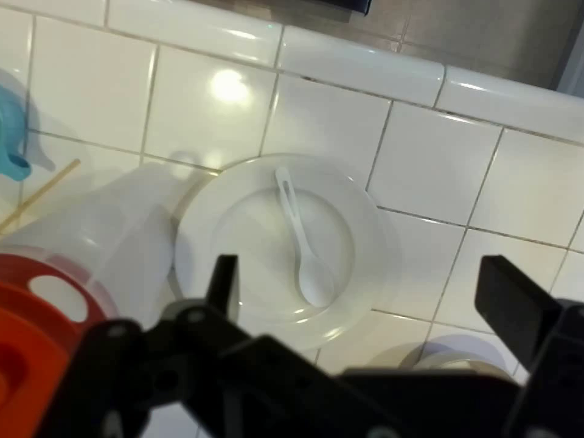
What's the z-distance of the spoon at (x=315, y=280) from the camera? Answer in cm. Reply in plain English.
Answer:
Looks like 45 cm.
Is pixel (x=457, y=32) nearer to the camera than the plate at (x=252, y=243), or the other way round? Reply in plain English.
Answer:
Closer: the plate at (x=252, y=243)
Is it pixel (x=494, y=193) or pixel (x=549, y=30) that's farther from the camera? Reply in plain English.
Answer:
Farther: pixel (x=549, y=30)
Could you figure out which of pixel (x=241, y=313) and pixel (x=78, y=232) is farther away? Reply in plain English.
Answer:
Pixel (x=241, y=313), by depth.
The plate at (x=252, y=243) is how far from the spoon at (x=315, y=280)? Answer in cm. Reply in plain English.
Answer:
Straight line: 7 cm.
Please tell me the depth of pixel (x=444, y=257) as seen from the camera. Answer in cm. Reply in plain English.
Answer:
47 cm, roughly.
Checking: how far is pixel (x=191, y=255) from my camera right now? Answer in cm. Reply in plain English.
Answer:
Roughly 44 cm.
